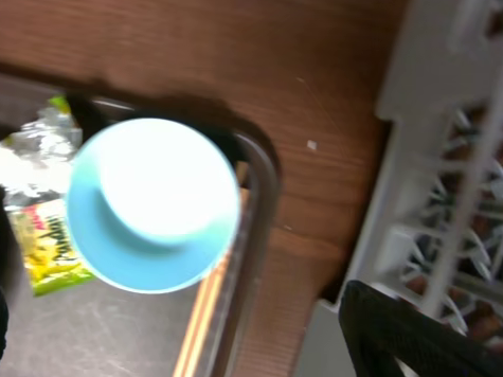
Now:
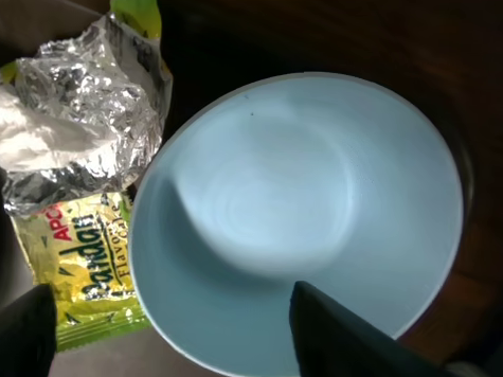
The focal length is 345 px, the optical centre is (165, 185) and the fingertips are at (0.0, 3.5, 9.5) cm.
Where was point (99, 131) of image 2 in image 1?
[54, 165]
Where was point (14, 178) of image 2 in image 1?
[12, 192]
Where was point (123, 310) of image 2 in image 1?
[76, 269]
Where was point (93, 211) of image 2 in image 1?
[57, 211]
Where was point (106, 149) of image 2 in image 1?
[59, 174]
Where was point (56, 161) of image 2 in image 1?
[34, 182]
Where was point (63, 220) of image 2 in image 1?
[39, 218]
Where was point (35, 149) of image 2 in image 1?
[22, 177]
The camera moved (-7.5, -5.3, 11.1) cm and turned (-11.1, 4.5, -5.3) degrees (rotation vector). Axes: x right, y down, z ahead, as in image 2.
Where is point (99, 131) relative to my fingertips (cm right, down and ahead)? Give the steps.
Same point in image 1: (54, 165)
Lens distortion: small
Corrected for the turn = (54, 165) rotated by (11.1, -4.5, 5.3) degrees = (25, 82)
Parallax in x = 25 - 99 = -74 px
Pixels from centre = 25 - 165 = -140 px
Depth = (focal length * move right - pixels from centre * move ahead) / parallax = (345 * (-7.5) - (-140) * 11.1) / (-74) = (-2587.5 - (-1554)) / (-74) = -1033.5 / (-74) = 14.0 cm
Right of the camera = (x - centre x) * depth / focal length = (99 - 165) * 14.0 / 345 = -2.7 cm
Down from the camera = (y - centre y) * depth / focal length = (131 - 185) * 14.0 / 345 = -2.2 cm
From the fingertips = (right, down, depth) - fingertips = (-2.7, -2.2, 14.0) - (0.0, 3.5, 9.5) = (-2.7, -5.7, 4.5) cm
Would closing now pinch that exact spot? no
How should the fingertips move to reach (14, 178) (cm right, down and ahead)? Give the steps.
Same point in image 1: (12, 192)
Lens distortion: small
Corrected for the turn = (12, 192) rotated by (11.1, -4.5, 5.3) degrees = (-22, 107)
Parallax in y = 107 - 178 = -71 px
Pixels from centre = 107 - 185 = -78 px
Depth = (focal length * move down - pixels from centre * move ahead) / parallax = (345 * (-5.3) - (-78) * 11.1) / (-71) = (-1828.5 - (-865.8)) / (-71) = -962.7 / (-71) = 13.6 cm
Right of the camera = (x - centre x) * depth / focal length = (14 - 165) * 13.6 / 345 = -6.0 cm
Down from the camera = (y - centre y) * depth / focal length = (178 - 185) * 13.6 / 345 = -0.3 cm
From the fingertips = (right, down, depth) - fingertips = (-6.0, -0.3, 13.6) - (0.0, 3.5, 9.5) = (-6.0, -3.8, 4.1) cm
Would closing now pinch that exact spot? no
